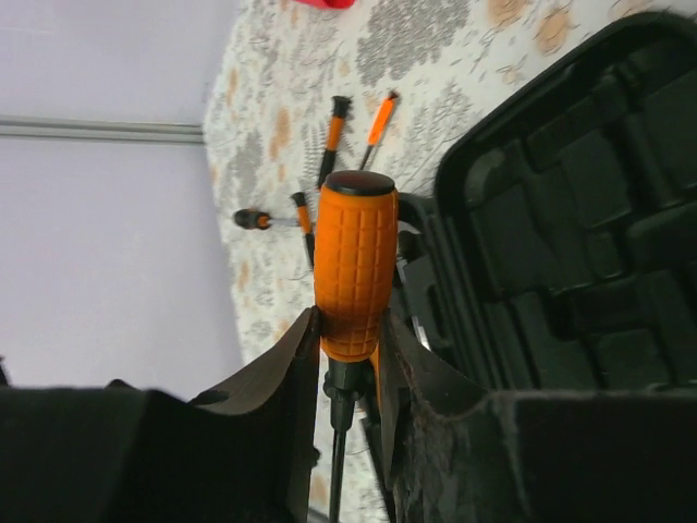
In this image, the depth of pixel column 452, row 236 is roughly 24.8cm.
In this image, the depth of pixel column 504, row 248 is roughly 23.2cm.
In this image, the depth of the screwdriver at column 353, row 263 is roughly 12.9cm.
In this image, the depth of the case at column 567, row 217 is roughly 20.0cm.
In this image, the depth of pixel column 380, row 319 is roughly 13.6cm.
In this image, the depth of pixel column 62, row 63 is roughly 66.3cm.
